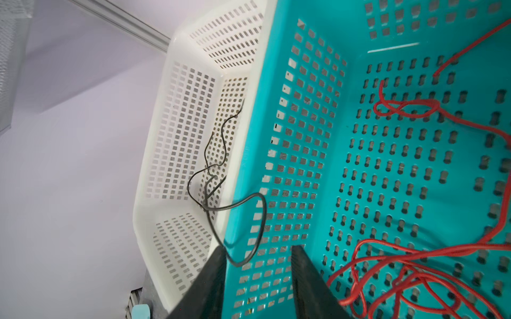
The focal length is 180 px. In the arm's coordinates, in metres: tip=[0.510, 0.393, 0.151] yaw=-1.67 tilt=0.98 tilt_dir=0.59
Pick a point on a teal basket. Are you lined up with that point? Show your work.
Teal basket: pixel (355, 175)
Spot straight below the gripper: (340, 227)
Gap right in the image ~ 0.019 m
Gap up in the image ~ 0.048 m
Image right, in the arm's axes = (cos(yaw), sin(yaw)) = (cos(-1.67), sin(-1.67)) = (-0.099, -0.995)
Image up, in the arm's axes = (-sin(yaw), cos(yaw)) = (0.995, -0.099)
Move = gap right * image right + gap up * image up = 0.019 * (-0.099, -0.995) + 0.048 * (0.995, -0.099) = (0.046, -0.024) m
Goal = tip + move = (0.510, 0.393) + (0.046, -0.024) = (0.556, 0.369) m
Length of the move = sqrt(0.046**2 + (-0.024)**2) = 0.052 m
Lined up (within 0.02 m)? 0.052 >= 0.02, so no
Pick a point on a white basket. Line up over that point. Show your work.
White basket: pixel (217, 49)
Spot straight below the gripper: (340, 227)
Gap right in the image ~ -0.158 m
Gap up in the image ~ 0.261 m
Image right, in the arm's axes = (cos(yaw), sin(yaw)) = (cos(-1.67), sin(-1.67)) = (-0.099, -0.995)
Image up, in the arm's axes = (-sin(yaw), cos(yaw)) = (0.995, -0.099)
Move = gap right * image right + gap up * image up = -0.158 * (-0.099, -0.995) + 0.261 * (0.995, -0.099) = (0.275, 0.131) m
Goal = tip + move = (0.510, 0.393) + (0.275, 0.131) = (0.785, 0.524) m
Length of the move = sqrt(0.275**2 + 0.131**2) = 0.305 m
Lined up before moving (within 0.02 m)? 0.305 >= 0.02, so no
